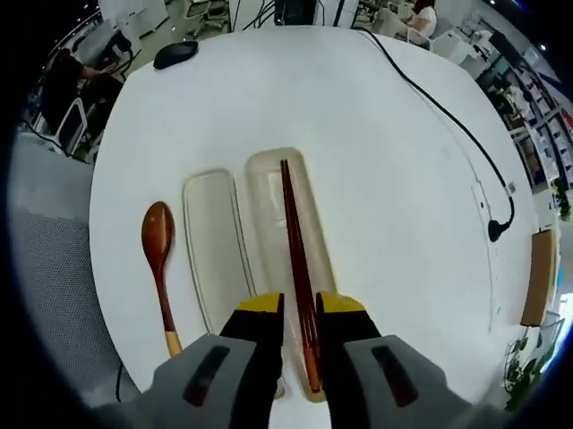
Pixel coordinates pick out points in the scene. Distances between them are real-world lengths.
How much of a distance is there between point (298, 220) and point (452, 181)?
8.99 inches

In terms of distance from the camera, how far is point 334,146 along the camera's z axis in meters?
0.19

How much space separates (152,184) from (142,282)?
0.11 m

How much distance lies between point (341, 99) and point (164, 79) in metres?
0.30

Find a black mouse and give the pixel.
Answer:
[175,54]

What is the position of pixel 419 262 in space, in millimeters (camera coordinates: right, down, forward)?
(132, 57, 167)

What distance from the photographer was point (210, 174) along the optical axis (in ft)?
0.56

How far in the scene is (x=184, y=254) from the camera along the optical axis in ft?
0.49

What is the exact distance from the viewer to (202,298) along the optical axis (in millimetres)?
142

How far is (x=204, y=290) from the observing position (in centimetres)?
14.4

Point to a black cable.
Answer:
[474,141]

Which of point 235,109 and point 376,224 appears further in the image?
point 235,109

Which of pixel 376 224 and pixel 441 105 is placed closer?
pixel 376 224

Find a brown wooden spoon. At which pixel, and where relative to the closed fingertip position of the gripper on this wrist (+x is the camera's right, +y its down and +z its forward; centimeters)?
(159, 259), offset (-13.9, -0.8, 1.1)

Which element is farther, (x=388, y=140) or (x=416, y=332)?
(x=388, y=140)

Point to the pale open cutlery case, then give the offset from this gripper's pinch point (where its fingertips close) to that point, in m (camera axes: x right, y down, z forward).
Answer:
(267, 191), offset (-0.037, -0.071, 0.040)

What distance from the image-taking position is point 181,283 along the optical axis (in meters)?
0.14

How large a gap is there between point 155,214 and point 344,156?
0.20 metres

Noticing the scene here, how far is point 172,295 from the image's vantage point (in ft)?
0.45

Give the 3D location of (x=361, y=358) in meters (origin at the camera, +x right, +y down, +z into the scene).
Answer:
(0.022, 0.051, 0.047)

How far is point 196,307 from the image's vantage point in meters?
0.14
